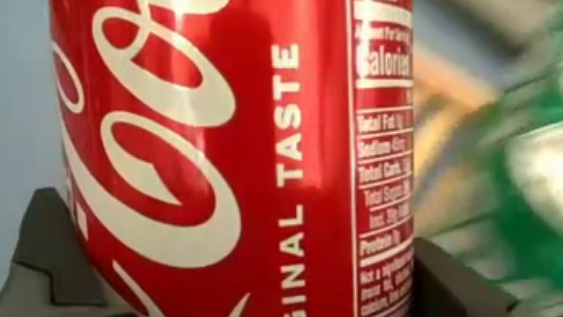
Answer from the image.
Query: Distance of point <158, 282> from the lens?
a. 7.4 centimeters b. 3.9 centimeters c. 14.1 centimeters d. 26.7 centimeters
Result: a
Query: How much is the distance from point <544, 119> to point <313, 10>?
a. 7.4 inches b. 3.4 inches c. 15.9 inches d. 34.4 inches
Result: a
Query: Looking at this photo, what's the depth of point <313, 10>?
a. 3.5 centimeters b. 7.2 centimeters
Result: b
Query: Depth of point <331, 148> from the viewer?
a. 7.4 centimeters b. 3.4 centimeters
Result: a
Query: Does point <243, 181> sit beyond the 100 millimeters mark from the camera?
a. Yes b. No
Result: b
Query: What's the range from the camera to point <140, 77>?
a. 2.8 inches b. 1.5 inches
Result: a
